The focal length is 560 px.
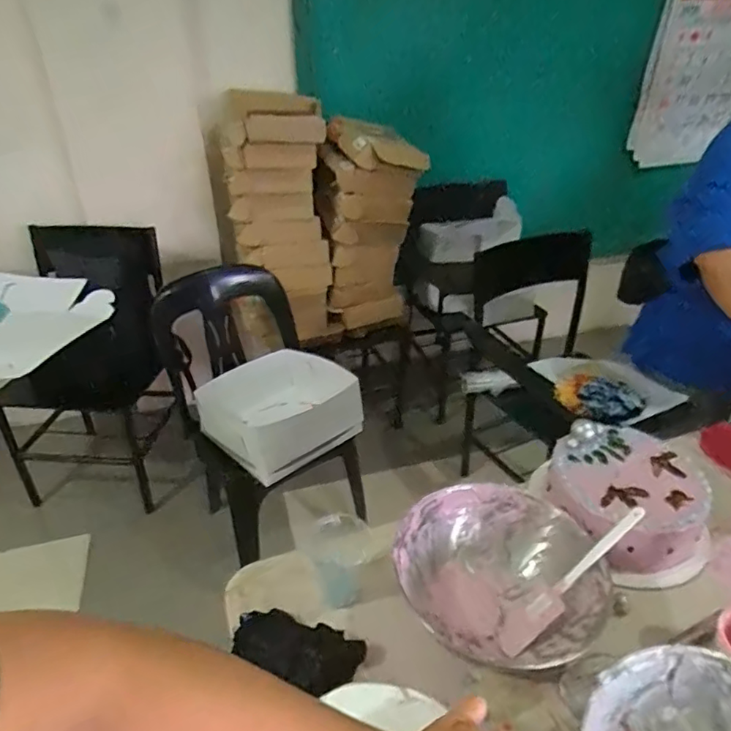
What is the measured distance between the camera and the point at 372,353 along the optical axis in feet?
7.309

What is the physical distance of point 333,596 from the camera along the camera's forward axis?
26.99 inches

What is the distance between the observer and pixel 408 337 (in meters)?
2.183

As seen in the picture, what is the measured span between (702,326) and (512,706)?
88.5 cm

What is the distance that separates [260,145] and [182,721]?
1.448m

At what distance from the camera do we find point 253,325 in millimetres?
1663

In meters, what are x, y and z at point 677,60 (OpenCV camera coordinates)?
(1.164, -1.138, 2.086)

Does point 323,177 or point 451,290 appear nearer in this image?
point 323,177

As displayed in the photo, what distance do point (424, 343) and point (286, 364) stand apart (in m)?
0.767

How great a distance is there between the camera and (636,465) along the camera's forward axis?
0.789 meters

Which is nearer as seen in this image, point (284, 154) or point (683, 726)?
point (683, 726)

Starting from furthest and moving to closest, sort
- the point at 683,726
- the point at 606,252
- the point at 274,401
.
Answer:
the point at 606,252, the point at 274,401, the point at 683,726

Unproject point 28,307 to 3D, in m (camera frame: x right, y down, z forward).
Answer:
(-0.931, -0.160, 1.537)

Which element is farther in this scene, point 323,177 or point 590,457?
point 323,177

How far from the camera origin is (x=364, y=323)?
182.5 centimetres

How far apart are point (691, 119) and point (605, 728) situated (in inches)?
94.71

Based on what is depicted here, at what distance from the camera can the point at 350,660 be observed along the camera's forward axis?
24.74 inches

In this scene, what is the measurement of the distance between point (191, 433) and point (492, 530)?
1.272m

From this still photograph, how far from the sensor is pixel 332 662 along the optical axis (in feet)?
2.063

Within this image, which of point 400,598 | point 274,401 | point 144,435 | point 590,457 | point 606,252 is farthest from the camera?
point 606,252

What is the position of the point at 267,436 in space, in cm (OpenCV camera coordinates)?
(-22.3, 16.1, 126.8)

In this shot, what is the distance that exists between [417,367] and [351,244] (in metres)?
0.690

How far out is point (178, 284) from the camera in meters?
1.524
